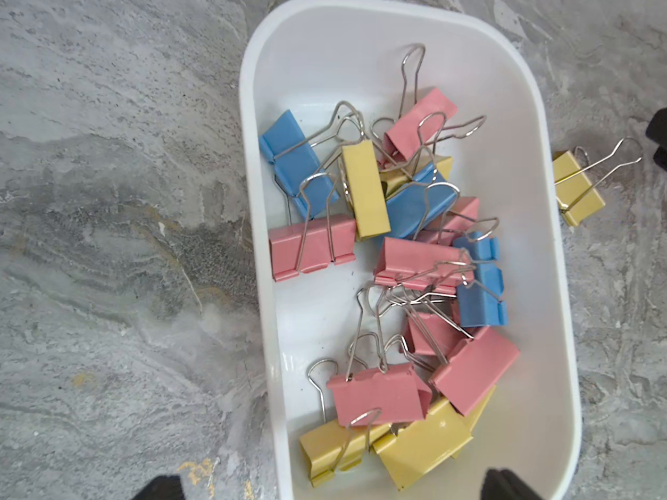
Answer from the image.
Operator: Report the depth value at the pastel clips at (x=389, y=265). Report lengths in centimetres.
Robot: ~19.1cm
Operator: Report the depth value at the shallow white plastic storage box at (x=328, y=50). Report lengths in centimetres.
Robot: ~17.7cm
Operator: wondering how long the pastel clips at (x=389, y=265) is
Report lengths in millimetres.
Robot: ~55mm
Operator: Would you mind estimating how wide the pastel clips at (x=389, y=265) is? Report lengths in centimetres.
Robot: ~2.6cm
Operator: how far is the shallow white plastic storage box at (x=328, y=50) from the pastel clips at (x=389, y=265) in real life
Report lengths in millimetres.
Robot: ~105mm
